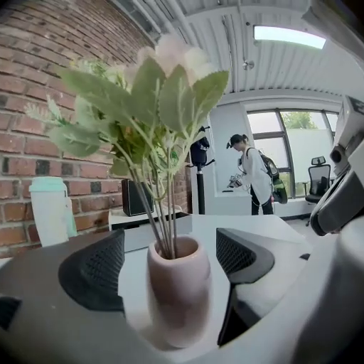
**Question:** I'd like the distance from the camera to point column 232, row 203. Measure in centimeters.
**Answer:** 102.1

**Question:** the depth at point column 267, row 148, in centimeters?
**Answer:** 211.0

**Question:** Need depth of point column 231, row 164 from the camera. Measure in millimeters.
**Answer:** 2153

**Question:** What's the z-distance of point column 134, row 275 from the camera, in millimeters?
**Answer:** 157

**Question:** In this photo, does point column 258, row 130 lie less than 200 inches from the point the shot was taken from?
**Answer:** Yes

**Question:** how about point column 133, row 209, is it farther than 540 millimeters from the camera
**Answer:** No

